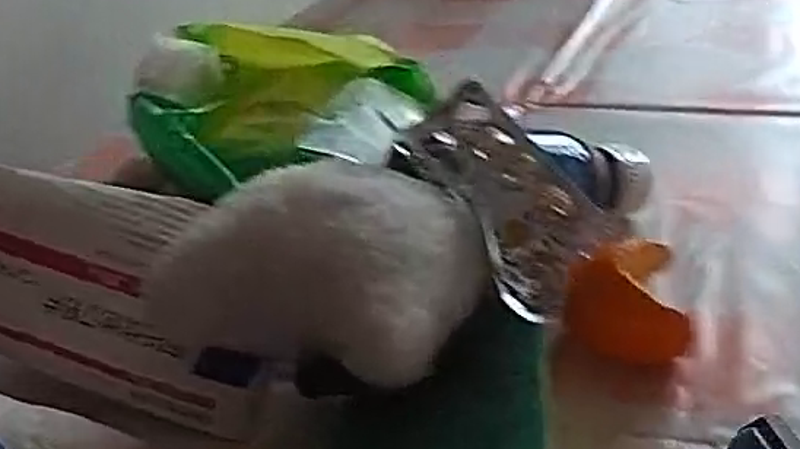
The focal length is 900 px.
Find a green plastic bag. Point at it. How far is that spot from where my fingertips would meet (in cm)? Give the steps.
Where the fingertips would meet: pixel (370, 438), depth ≈ 12.9 cm
Green plastic bag: pixel (281, 73), depth ≈ 38.9 cm
Forward = object depth - fingertip depth = 38.9 - 12.9 = 26.0 cm
Right of the fingertips ≈ -3.7 cm
Down from the fingertips ≈ -8.7 cm
Total distance = √(forward² + right² + down²) = √(26.0² + (-3.7)² + (-8.7)²) = 27.7 cm
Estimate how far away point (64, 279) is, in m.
0.303
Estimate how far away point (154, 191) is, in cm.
35.8
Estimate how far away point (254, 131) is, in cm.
35.4
